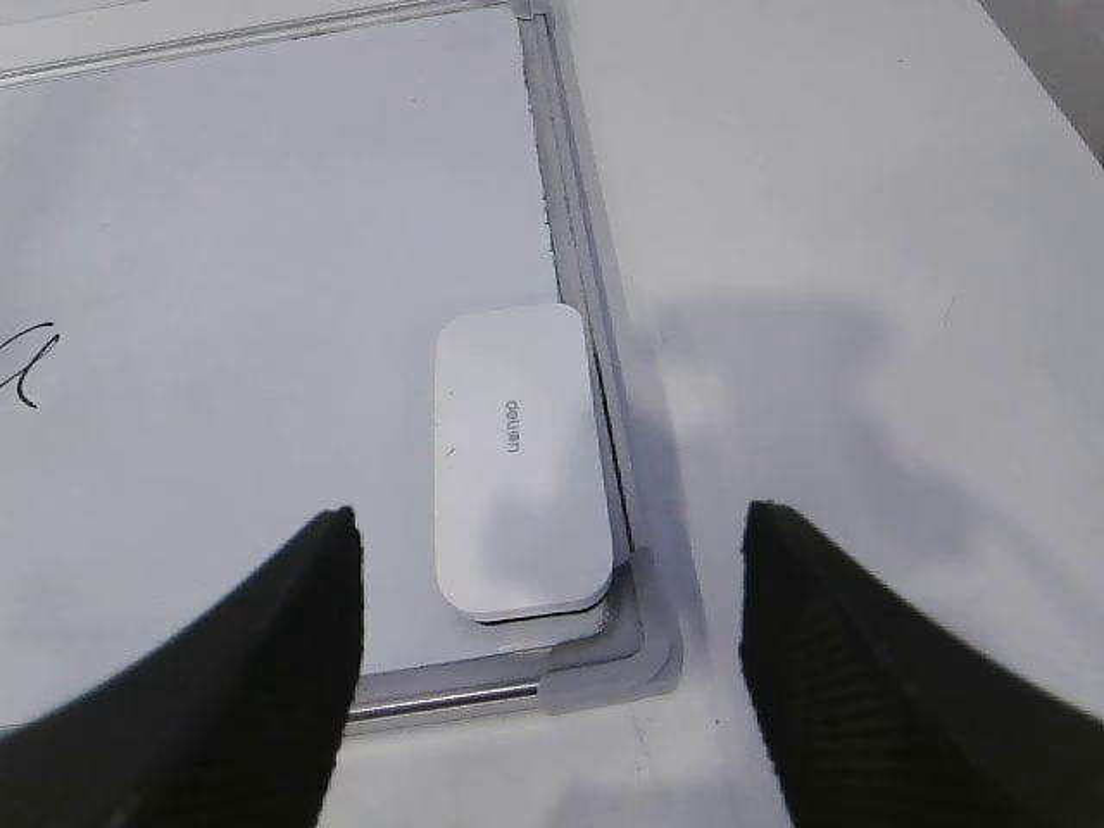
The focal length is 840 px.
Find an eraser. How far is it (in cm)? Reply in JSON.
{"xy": [520, 461], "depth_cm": 29.2}
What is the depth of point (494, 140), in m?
0.443
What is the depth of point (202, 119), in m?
0.487
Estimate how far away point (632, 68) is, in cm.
47.1
